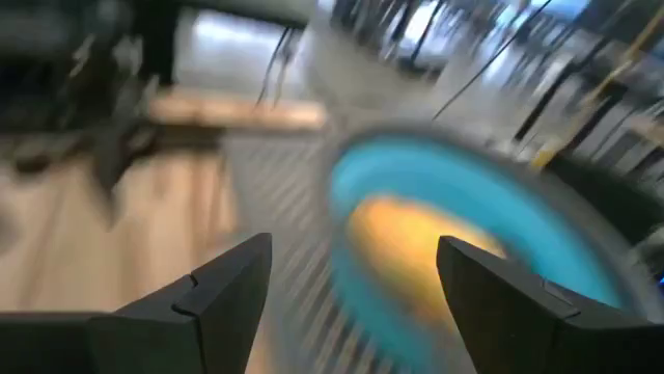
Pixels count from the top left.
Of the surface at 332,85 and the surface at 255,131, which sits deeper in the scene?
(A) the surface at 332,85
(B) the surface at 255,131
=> (A)
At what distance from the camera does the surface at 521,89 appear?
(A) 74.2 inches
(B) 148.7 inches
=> (B)
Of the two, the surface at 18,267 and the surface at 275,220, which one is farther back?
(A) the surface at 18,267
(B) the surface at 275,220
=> (B)
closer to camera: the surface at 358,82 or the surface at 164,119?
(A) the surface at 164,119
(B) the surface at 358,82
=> (A)
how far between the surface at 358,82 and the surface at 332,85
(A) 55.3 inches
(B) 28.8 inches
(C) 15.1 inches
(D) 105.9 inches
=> (C)
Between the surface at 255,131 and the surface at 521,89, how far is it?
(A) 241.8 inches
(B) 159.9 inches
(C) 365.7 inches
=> (B)
